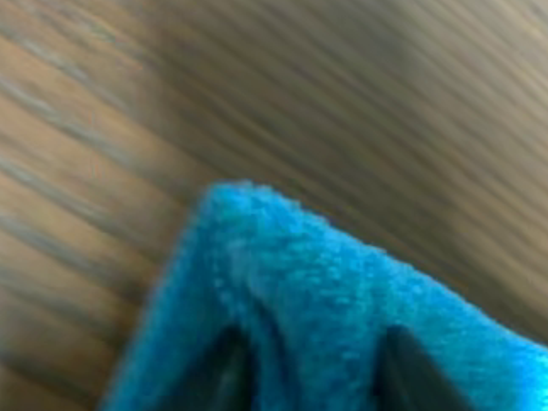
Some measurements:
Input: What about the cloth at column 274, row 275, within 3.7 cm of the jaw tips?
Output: yes
